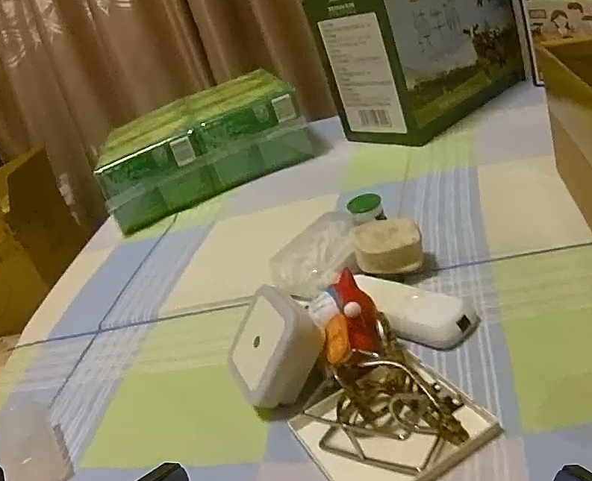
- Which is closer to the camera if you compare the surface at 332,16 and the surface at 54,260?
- the surface at 332,16
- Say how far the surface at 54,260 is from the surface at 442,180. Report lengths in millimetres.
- approx. 1068 mm
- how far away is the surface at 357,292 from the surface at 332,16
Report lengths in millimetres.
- approx. 404 mm
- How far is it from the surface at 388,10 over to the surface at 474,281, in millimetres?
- approx. 336 mm
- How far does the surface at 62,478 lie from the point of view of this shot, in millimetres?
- approx. 348 mm
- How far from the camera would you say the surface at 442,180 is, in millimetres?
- approx. 549 mm
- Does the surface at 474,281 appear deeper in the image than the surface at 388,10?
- nope
